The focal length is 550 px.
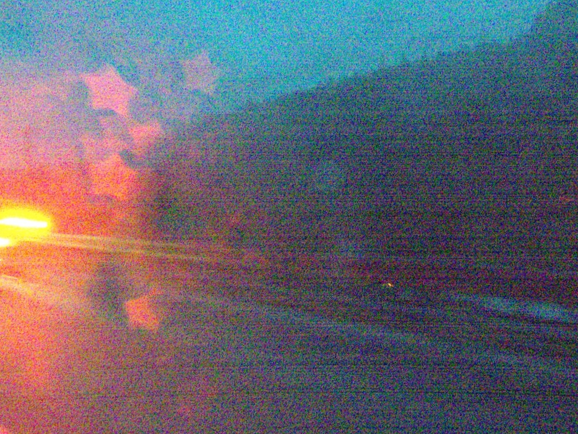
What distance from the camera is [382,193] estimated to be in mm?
27135

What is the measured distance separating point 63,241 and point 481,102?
5427cm

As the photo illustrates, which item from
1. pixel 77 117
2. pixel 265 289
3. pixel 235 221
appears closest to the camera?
pixel 77 117

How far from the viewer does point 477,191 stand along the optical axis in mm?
51755

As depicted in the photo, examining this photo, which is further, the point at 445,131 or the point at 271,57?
the point at 445,131

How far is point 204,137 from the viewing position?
2.65m

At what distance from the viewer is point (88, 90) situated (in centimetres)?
345

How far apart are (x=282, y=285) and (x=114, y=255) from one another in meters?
12.4

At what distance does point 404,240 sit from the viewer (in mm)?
26114

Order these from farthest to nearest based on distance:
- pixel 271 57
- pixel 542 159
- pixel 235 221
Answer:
1. pixel 542 159
2. pixel 235 221
3. pixel 271 57

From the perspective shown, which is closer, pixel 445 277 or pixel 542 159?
pixel 445 277

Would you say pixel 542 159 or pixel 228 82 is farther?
pixel 542 159

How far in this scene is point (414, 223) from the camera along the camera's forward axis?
2657 centimetres

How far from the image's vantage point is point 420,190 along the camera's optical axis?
2624cm

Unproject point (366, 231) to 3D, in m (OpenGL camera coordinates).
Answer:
(3.88, -0.71, -27.34)

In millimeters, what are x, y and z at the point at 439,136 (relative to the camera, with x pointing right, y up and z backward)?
(17689, 9090, -62930)

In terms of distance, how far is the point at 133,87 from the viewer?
3388 millimetres

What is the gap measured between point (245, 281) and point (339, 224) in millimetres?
8205

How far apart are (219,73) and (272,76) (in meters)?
0.46

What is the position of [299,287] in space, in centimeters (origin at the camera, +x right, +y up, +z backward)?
(48, -281, -2296)

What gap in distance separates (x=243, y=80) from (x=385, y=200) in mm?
24857

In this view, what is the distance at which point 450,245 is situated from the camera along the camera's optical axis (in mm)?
24021

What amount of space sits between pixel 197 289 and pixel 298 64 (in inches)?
900
